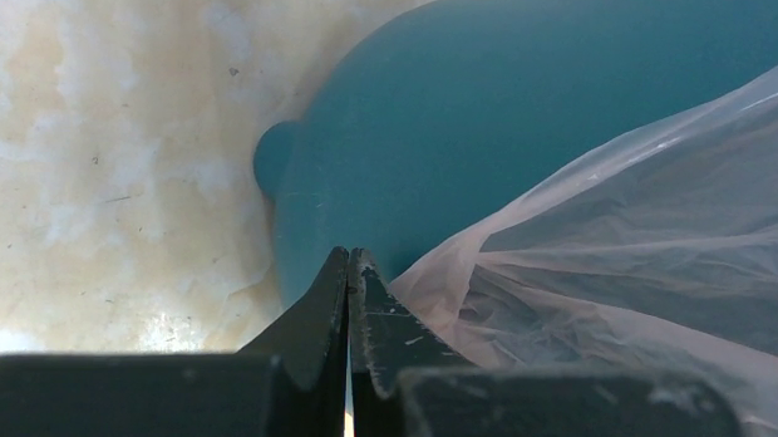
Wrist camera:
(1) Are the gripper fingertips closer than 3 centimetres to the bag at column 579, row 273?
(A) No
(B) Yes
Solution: A
